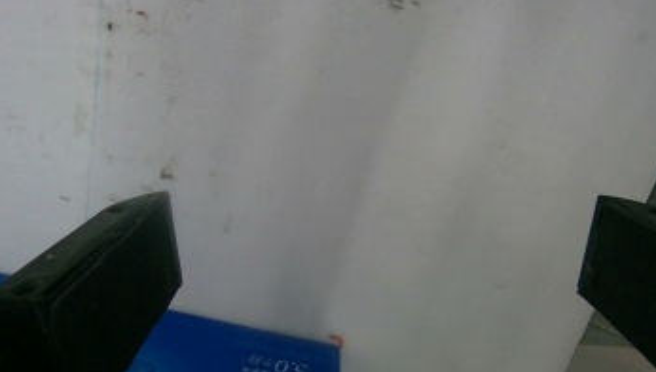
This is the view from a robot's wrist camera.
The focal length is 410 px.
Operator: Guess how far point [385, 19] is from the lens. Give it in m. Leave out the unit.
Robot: 0.195
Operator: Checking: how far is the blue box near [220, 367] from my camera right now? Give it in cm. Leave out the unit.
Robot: 20.2
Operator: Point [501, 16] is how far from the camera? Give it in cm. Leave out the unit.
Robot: 19.4
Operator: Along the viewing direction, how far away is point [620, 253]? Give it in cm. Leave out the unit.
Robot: 8.0
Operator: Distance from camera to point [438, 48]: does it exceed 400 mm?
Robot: No.
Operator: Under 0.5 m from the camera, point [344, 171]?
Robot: Yes.
